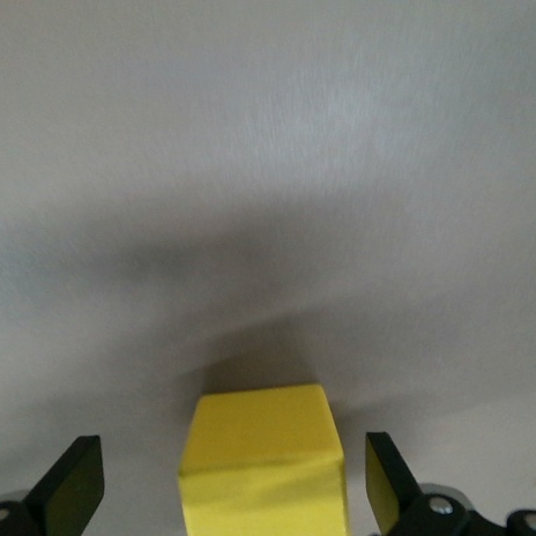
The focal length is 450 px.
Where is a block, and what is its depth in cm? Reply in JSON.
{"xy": [262, 474], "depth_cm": 12.7}
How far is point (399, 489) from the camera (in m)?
0.12
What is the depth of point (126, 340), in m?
0.16
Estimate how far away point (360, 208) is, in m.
0.15
